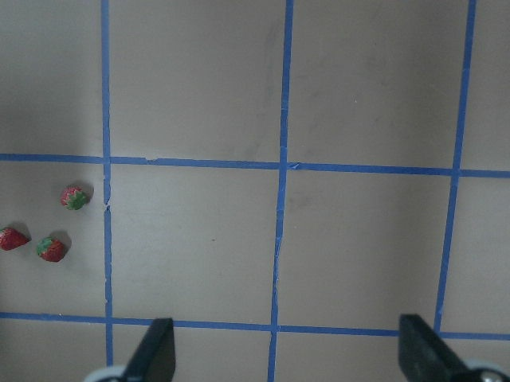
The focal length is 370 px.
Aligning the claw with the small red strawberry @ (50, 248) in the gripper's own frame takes 30 centimeters to the left and 5 centimeters down.
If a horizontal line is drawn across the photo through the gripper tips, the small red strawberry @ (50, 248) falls above it.
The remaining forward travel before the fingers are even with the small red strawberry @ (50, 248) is 33 centimeters.
